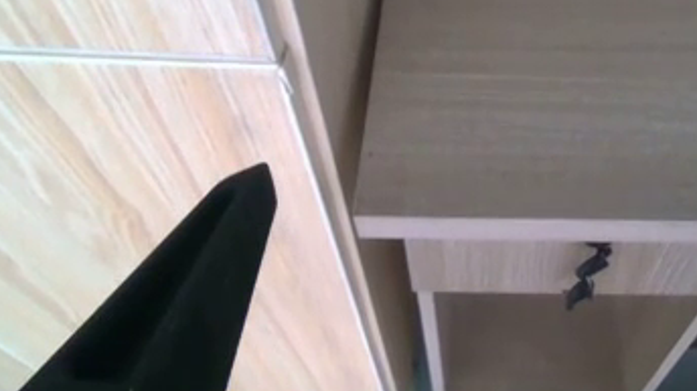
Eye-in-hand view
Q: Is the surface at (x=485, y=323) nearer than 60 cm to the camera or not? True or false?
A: False.
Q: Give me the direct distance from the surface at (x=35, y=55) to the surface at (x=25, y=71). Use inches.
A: Around 0.8 in.
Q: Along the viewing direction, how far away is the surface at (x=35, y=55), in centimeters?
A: Around 41.2 cm.
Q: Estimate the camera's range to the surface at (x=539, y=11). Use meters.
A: Around 0.541 m.
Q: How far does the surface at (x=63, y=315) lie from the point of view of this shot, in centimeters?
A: Around 76.5 cm.
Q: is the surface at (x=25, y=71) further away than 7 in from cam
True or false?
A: True.
